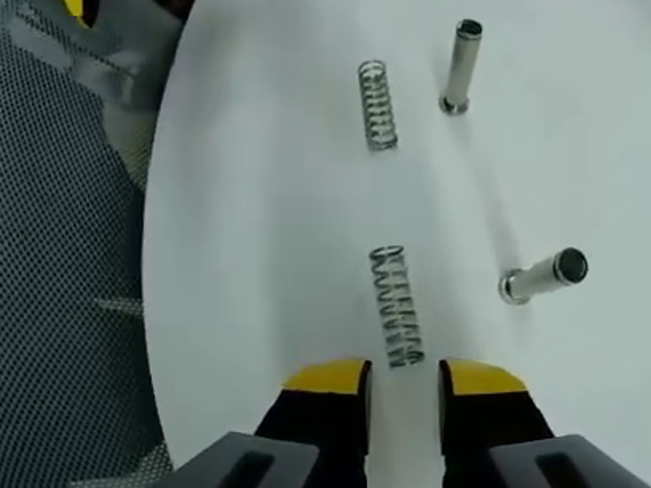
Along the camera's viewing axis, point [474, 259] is 0.142 m out.
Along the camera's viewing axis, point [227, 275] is 0.167 m out.
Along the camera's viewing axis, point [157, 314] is 0.171 m out.
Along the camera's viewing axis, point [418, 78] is 0.173 m out.
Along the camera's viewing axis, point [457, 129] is 0.160 m out.
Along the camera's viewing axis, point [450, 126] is 0.161 m out.
